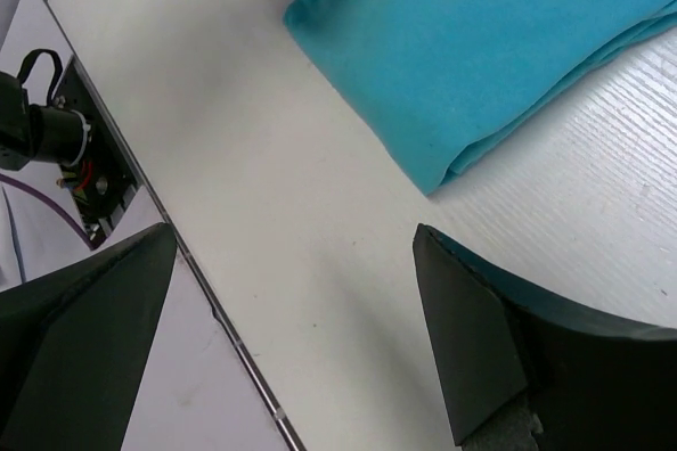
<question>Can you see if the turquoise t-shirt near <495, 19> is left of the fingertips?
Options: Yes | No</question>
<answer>No</answer>
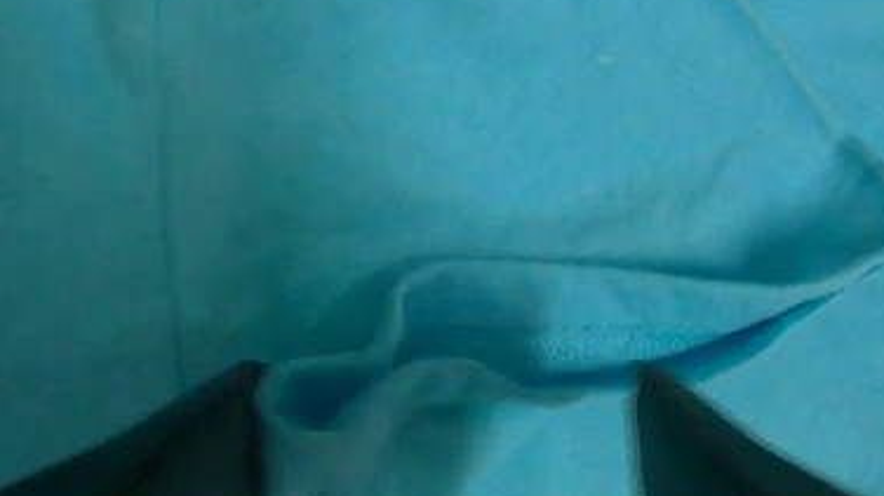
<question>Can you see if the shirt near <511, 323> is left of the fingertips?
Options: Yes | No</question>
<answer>No</answer>
